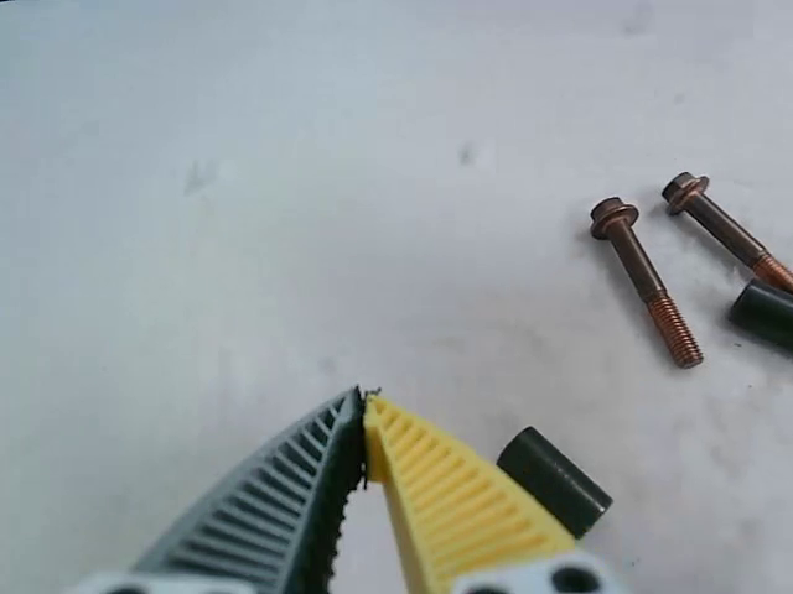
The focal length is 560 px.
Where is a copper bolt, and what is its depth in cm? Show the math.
Pixel: (612, 215)
Opposite edges: (604, 199), (678, 366)
Size in the image = √((678 - 604)² + (366 - 199)²) = 183 px
Actual size ≈ 7.4 cm
Depth = focal length · actual size / size in the image = 560 · 7.4 / 183 = 22.6 cm
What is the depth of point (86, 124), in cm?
33.3
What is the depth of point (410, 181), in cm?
27.4
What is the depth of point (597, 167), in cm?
26.7
